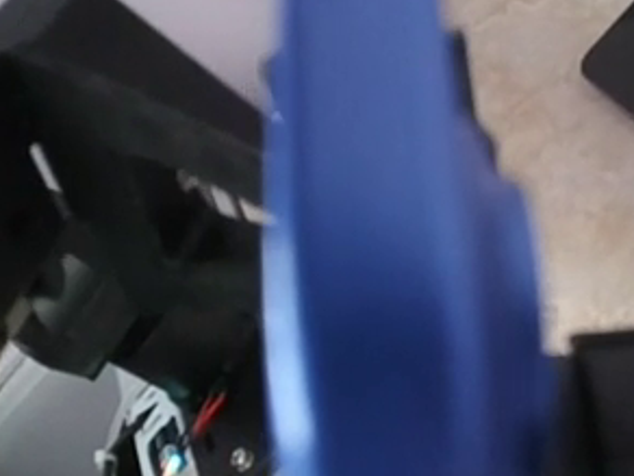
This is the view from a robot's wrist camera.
- Which has more distance from the camera: pixel 198,235 or pixel 543,29?
= pixel 543,29
- the depth at pixel 242,344 in millimeters? A rough figure will do. Just the number.
= 622
- At what distance from the camera does pixel 5,381 appear in millimeters? A rough figure will do. Just the number.
= 855
- Please estimate how far pixel 40,242 lies from pixel 242,344. [millimeters] A rough figure will do. Just the number.
= 423
- What's the depth to pixel 40,242 in millimeters? A rough figure will do. Just the number.
= 204
- Please tell me the depth of pixel 174,435 as seen from the camera. [millimeters] A rough figure will do. Just the number.
= 655
